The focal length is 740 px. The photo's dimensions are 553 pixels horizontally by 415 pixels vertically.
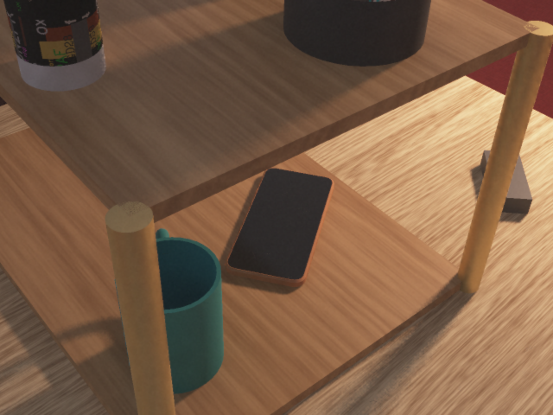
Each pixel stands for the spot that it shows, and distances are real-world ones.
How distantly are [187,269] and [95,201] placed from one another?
0.593ft

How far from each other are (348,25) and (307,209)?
10.93 inches

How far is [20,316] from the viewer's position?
590 millimetres

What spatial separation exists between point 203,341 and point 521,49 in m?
0.286

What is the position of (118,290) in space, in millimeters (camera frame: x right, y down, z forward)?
(-73, 39, 345)

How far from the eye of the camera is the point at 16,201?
67.7cm

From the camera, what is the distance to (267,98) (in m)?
0.397

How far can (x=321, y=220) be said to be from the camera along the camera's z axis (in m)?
0.657

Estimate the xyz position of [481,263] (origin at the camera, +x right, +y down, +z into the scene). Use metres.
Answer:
(0.167, 0.045, 0.596)

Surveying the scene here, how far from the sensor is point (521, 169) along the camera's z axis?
2.361 ft

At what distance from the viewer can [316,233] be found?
0.643 m

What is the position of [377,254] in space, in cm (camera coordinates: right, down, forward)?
(8.7, 4.1, 63.7)

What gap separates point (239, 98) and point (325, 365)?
0.239m

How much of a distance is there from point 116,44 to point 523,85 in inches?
10.33

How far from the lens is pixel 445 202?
707 mm

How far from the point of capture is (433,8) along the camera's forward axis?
48.5 centimetres

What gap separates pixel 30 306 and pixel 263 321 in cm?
18.5

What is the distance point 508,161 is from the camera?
20.72 inches
